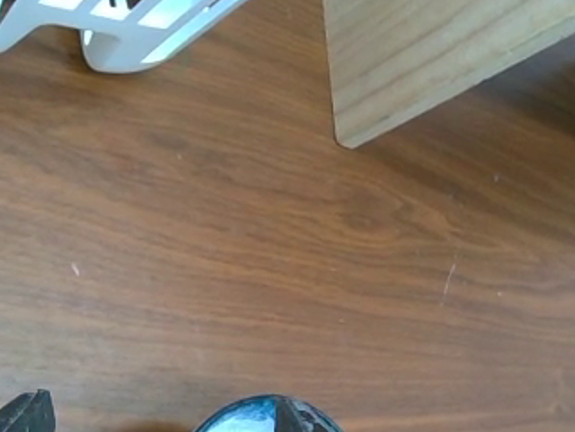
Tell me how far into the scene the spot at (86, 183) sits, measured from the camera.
Roughly 0.332 metres.

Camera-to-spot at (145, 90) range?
The spot at (145, 90) sits about 0.374 metres away.

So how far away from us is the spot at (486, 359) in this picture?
0.503 metres, roughly.

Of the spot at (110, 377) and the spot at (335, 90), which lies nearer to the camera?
It looks like the spot at (110, 377) is nearer.

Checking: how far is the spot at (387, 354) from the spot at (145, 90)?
I'd say 0.214 metres.

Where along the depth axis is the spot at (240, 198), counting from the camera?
Roughly 0.395 metres from the viewpoint.

